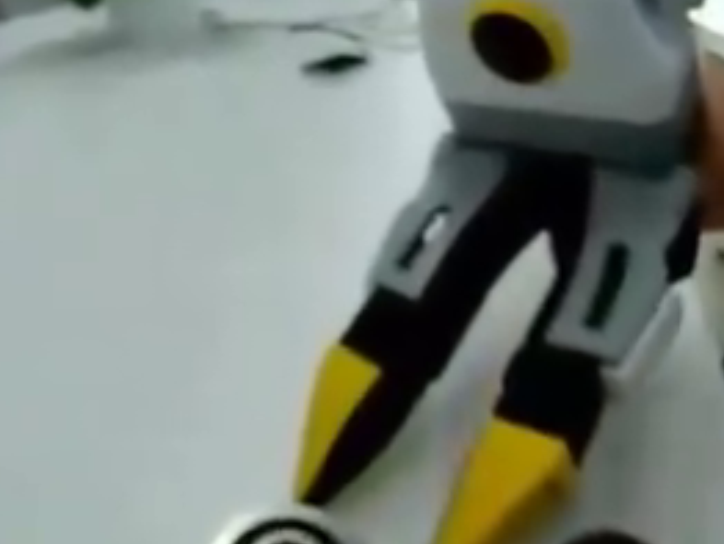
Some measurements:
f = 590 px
the spot at pixel x=377, y=70 camera range (inches): 26.8
camera distance difference the spot at pixel x=183, y=114 vs the spot at pixel x=4, y=313 (inches): 9.7
far object the spot at pixel x=56, y=445 vs the spot at pixel x=335, y=258: spot at pixel x=335, y=258
the spot at pixel x=717, y=28 range from camera (inches): 156.8
the spot at pixel x=122, y=354 depth (inches): 8.3
distance from the spot at pixel x=122, y=354 to the spot at pixel x=377, y=70 (inches): 21.9
